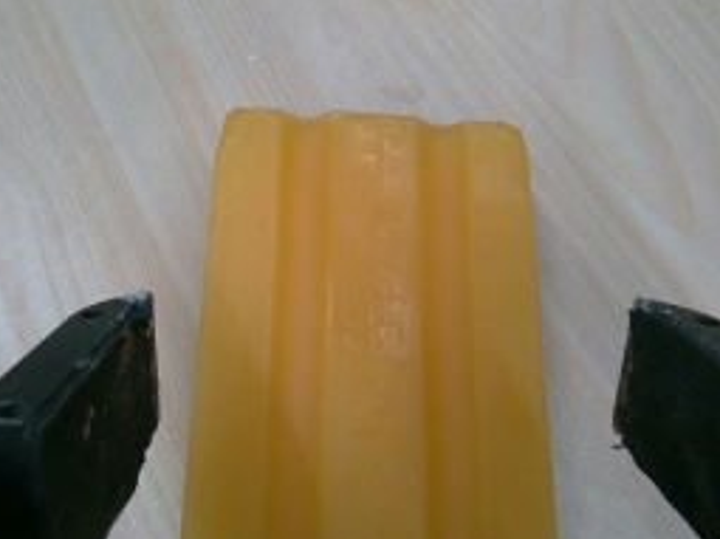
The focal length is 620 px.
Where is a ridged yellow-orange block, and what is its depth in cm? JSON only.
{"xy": [371, 512], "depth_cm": 11.6}
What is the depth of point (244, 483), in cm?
11.6
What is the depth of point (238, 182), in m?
0.13
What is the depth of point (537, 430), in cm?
12.4
